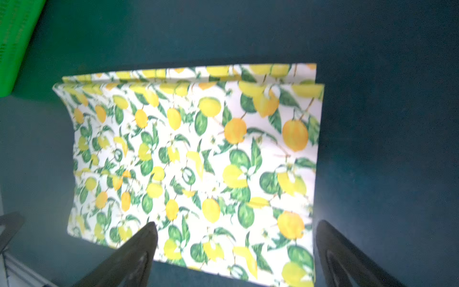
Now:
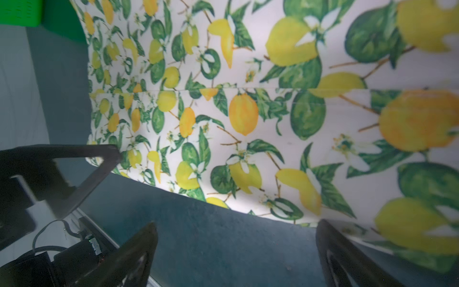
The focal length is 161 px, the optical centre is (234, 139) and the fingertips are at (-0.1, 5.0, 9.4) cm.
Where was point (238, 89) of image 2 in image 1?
[207, 195]
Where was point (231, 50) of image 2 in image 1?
[202, 172]
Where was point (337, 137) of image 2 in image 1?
[261, 229]
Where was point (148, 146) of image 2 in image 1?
[138, 223]
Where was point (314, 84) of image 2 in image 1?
[247, 200]
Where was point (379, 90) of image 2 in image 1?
[275, 208]
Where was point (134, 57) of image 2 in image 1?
[124, 151]
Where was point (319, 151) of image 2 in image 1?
[253, 236]
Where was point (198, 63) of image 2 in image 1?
[180, 171]
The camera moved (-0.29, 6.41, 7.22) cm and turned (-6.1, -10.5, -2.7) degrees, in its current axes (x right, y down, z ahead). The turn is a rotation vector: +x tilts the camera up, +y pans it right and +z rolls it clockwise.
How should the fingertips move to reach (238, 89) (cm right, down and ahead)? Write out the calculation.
Match in image 1: (207, 195)
Lens distortion: small, but non-square pixels can throw off triangulation
Estimated depth: about 11.7 cm
Right of the camera: about 0.3 cm
Down from the camera: about -3.4 cm
Offset = (right, down, depth) - fingertips = (0.3, -3.4, 11.7) - (-0.1, 5.0, 9.4) = (0.4, -8.4, 2.3) cm
Would the fingertips close on that exact spot? no
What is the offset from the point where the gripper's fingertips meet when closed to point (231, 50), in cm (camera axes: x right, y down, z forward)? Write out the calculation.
Match in image 1: (202, 172)
Lens distortion: small, but non-square pixels can throw off triangulation
Estimated depth: about 11.4 cm
Right of the camera: about -0.2 cm
Down from the camera: about -5.9 cm
Offset = (right, down, depth) - fingertips = (-0.2, -5.9, 11.4) - (-0.1, 5.0, 9.4) = (-0.1, -10.9, 2.0) cm
Would the fingertips close on that exact spot? no
